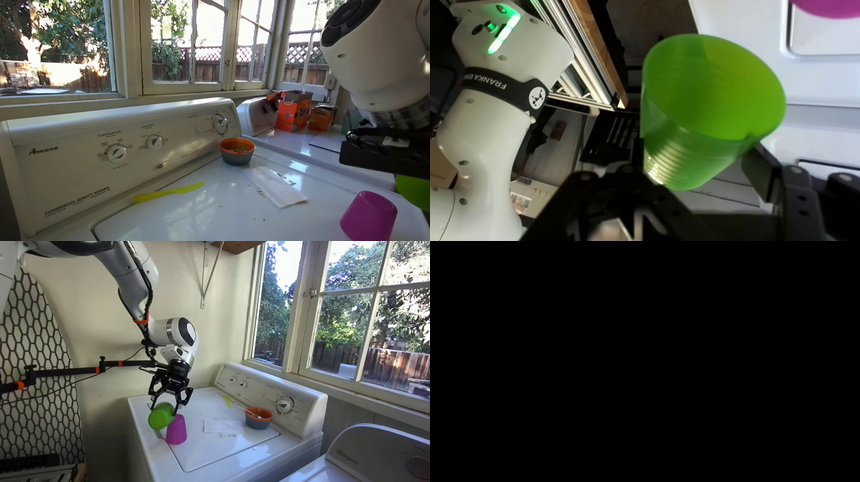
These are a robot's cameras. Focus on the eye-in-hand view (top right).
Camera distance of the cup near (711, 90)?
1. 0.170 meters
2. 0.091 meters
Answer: 1
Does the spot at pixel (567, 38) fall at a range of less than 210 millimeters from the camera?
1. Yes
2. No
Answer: 2
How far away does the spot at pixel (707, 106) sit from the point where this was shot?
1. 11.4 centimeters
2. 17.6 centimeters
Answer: 2
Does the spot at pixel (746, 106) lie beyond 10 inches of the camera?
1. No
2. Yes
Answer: 1
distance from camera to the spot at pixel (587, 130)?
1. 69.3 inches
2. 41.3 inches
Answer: 1
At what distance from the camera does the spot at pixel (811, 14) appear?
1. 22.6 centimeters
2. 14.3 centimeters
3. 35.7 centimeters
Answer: 1
